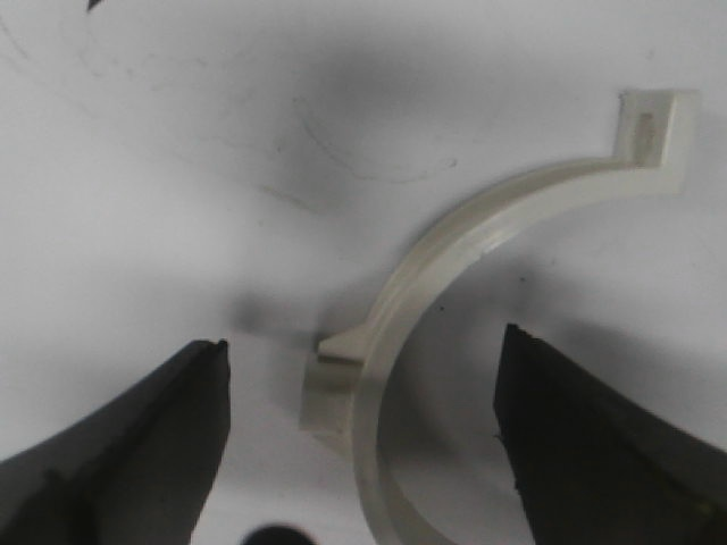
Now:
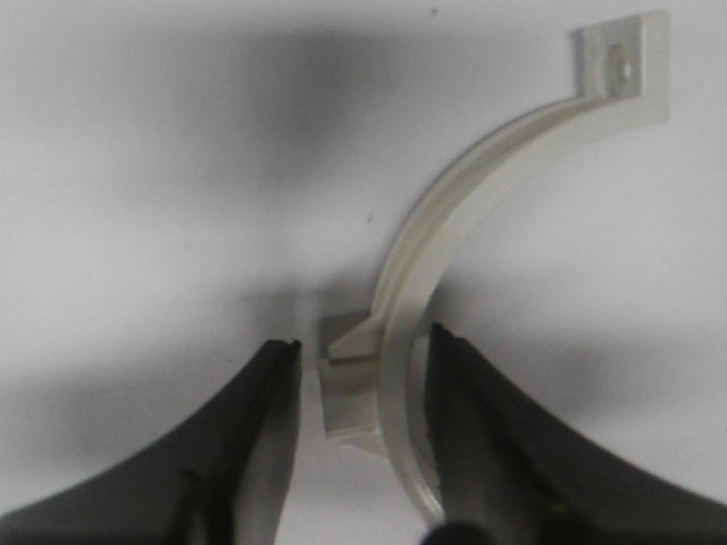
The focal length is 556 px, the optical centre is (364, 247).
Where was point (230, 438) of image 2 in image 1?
on the gripper
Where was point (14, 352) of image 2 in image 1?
out of view
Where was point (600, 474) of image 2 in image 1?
on the gripper
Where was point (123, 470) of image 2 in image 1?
on the gripper
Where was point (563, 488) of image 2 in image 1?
on the gripper
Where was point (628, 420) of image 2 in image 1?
out of view
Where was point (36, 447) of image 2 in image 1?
out of view
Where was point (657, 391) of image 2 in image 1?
out of view
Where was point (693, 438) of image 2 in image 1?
out of view
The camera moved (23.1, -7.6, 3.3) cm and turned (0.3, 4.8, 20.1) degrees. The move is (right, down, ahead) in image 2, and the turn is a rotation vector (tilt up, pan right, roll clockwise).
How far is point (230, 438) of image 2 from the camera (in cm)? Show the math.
In image 1: it moves with the camera, so can't triangulate
Depth by eye ≈ 7.8 cm
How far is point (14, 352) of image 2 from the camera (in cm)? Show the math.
In image 1: out of view, so can't triangulate
Depth by eye ≈ 12.4 cm
